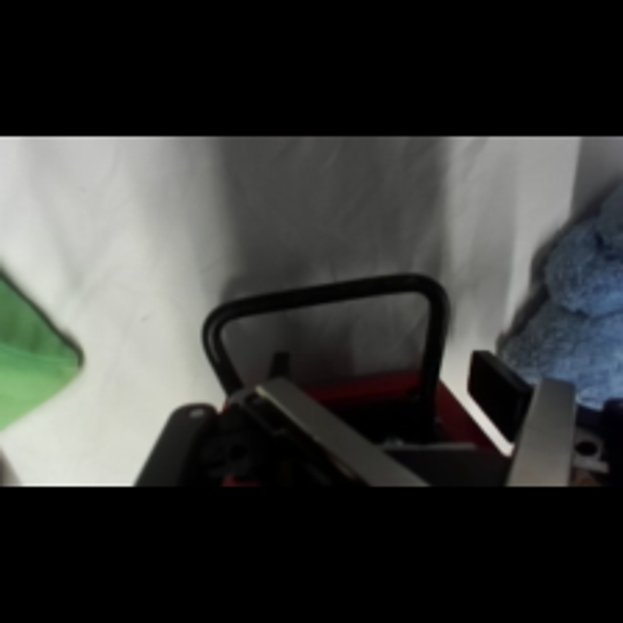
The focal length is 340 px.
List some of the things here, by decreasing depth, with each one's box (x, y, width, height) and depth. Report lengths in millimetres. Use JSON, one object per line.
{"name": "blue teddy bear", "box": [501, 186, 122, 226], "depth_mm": 156}
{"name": "green cloth", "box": [0, 278, 81, 153], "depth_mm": 154}

